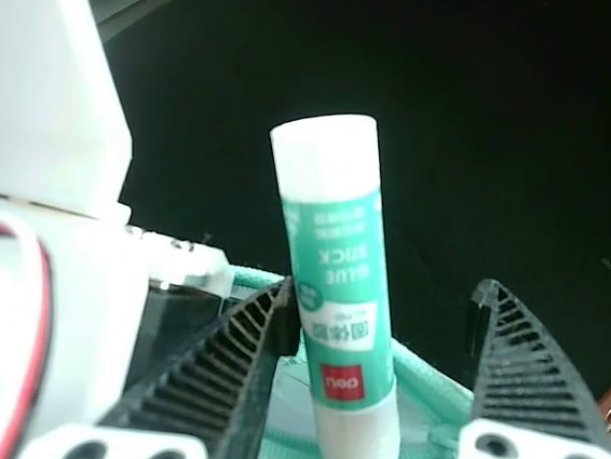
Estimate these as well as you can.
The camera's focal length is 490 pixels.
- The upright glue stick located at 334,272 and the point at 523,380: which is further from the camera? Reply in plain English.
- Of the pair the upright glue stick located at 334,272 and the point at 523,380, the one farther out is the upright glue stick located at 334,272.
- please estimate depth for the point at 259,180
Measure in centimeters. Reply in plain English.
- From the viewpoint of this photo, the point at 259,180 is 42.3 cm away.
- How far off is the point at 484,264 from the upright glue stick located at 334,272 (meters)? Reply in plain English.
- The distance from the upright glue stick located at 334,272 to the point at 484,264 is 0.262 m.
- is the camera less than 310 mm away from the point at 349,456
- Yes
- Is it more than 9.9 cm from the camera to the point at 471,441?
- No
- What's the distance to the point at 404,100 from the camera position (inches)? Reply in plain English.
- The point at 404,100 has a depth from the camera of 17.2 in.
